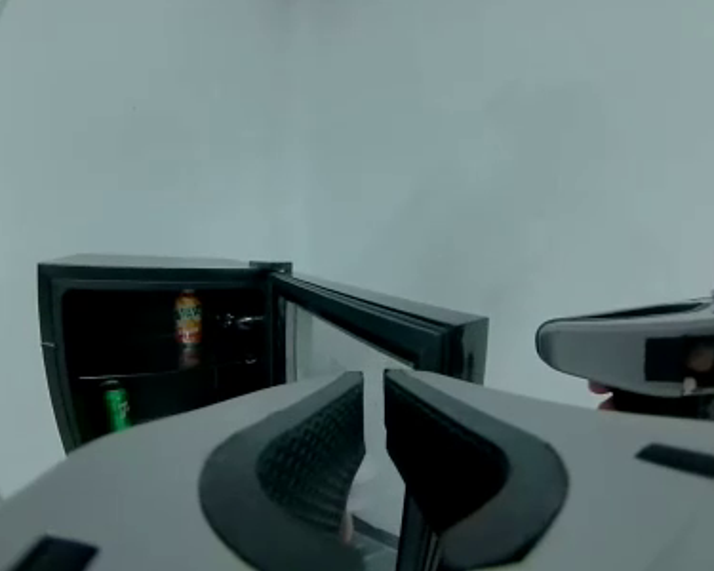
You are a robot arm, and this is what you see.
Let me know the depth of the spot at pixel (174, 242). 0.729 m or so.
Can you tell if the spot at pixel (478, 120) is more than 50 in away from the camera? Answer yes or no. no
